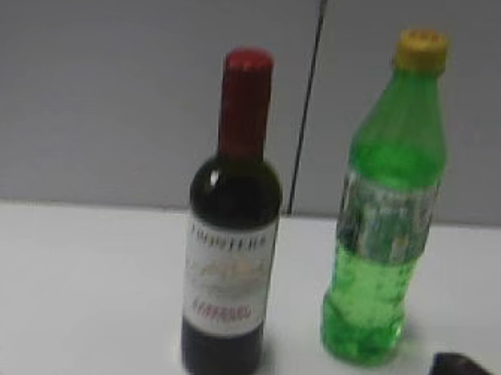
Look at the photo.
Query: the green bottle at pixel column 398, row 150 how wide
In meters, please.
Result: Probably around 0.059 meters.
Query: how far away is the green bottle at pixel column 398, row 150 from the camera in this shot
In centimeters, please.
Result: Estimated at 46.9 centimeters.
